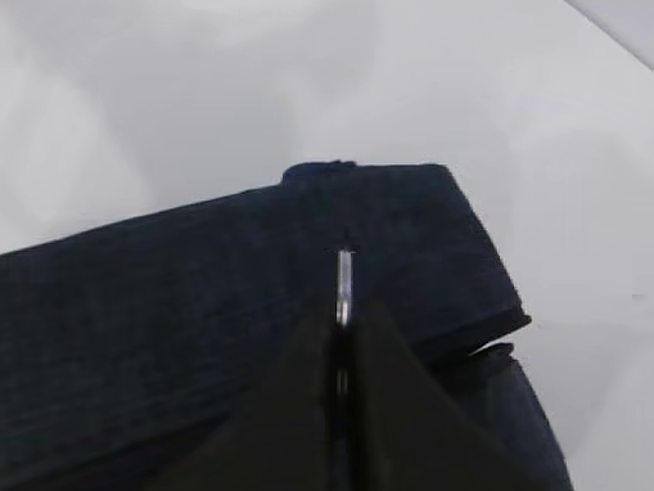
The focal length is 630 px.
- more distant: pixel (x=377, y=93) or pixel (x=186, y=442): pixel (x=377, y=93)
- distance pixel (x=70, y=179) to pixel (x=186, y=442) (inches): 11.6
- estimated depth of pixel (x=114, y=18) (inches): 17.6
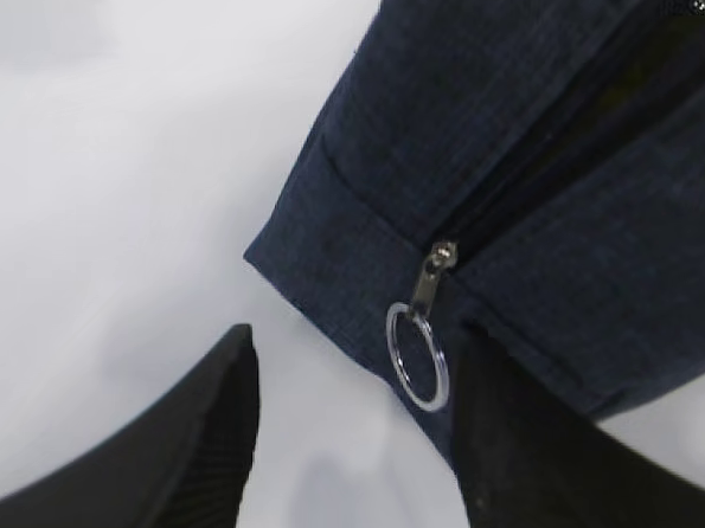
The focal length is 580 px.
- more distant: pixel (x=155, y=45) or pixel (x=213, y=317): pixel (x=155, y=45)
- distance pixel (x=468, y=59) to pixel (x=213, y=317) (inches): 6.9
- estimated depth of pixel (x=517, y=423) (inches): 3.2
